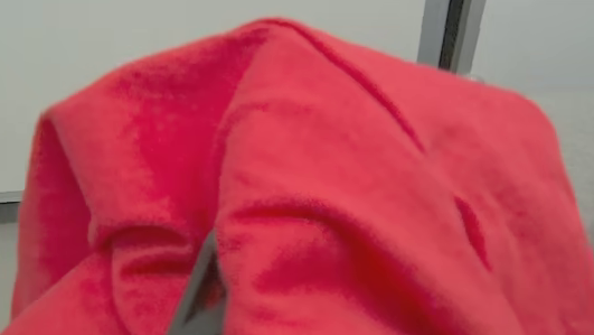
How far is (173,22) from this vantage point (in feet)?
2.27

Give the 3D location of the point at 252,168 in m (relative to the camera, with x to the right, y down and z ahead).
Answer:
(-0.006, 0.000, 0.074)

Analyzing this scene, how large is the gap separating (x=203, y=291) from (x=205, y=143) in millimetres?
28

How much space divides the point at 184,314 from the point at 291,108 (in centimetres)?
3.3

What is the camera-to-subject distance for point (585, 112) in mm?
442

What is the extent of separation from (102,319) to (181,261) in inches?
0.64

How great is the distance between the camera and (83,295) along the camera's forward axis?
8.8 cm

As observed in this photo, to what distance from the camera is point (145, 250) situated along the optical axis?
3.45 inches

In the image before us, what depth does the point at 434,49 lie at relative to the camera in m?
0.74

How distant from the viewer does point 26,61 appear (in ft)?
2.31

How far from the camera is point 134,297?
8.6 cm

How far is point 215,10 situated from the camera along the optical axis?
685 mm

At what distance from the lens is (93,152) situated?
0.09 meters

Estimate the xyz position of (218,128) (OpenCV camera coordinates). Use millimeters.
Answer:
(-14, -7, 94)

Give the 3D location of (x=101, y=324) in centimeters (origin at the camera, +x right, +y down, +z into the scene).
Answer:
(-3.2, 2.6, 8.5)

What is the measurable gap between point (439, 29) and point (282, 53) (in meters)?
0.68
